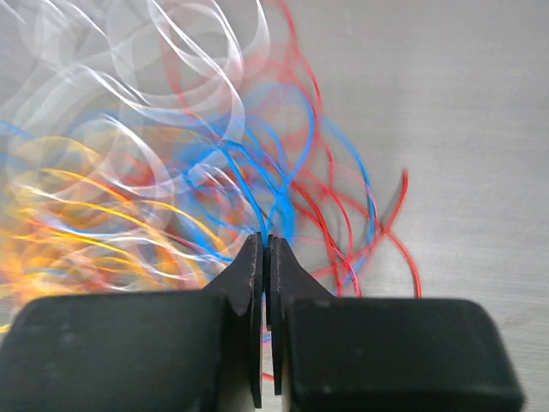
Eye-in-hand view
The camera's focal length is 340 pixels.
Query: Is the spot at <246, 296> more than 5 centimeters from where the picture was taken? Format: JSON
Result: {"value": true}
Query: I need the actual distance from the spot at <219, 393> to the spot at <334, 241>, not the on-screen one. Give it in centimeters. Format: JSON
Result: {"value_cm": 22.5}
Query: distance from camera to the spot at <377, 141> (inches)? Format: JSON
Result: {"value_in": 10.1}
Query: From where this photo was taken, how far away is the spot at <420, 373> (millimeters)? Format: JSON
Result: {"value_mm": 30}
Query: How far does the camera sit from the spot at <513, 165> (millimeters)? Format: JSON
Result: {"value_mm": 245}
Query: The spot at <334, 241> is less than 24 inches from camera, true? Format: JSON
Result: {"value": true}
